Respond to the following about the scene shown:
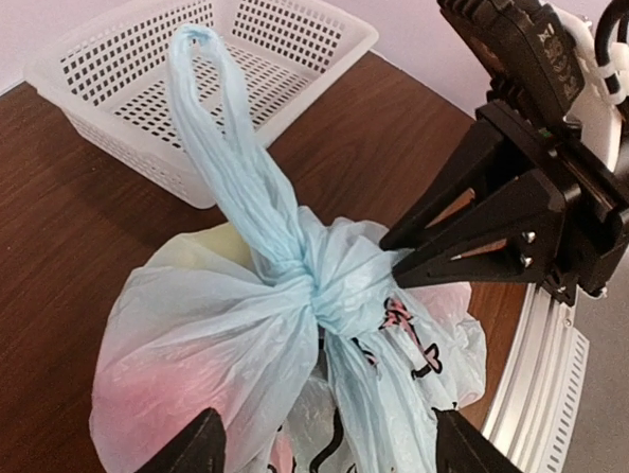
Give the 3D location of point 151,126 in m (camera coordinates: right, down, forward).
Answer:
(-0.180, -0.122, 0.356)

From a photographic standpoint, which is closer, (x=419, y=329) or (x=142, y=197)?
(x=419, y=329)

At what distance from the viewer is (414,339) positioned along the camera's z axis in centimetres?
18.1

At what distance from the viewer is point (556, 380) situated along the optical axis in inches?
12.62

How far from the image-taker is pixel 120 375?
0.424 ft

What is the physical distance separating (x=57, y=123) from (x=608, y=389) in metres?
0.77

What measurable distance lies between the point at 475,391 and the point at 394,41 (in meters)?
0.61

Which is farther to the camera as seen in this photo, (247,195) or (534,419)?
(534,419)

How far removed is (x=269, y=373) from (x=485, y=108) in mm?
156

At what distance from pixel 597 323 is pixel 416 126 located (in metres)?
0.39

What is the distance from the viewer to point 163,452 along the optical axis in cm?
6.6

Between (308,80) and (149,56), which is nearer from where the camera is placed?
(149,56)

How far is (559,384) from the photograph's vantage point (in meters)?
0.32

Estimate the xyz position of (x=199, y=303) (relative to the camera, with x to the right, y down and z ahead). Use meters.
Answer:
(-0.052, 0.030, 0.154)

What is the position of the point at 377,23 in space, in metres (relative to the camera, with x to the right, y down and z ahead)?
(0.116, -0.404, 0.590)

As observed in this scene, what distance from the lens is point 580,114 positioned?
12.9 cm

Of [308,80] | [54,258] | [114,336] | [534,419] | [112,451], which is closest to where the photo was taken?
[112,451]

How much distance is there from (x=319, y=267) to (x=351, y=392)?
0.07m

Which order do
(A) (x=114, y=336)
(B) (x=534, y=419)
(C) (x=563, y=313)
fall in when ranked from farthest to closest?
1. (C) (x=563, y=313)
2. (B) (x=534, y=419)
3. (A) (x=114, y=336)

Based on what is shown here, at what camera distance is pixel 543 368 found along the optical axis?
1.067 ft

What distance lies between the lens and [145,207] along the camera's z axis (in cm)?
31.2

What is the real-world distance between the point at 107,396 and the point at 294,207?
12.8 centimetres

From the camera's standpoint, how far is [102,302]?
25.6cm
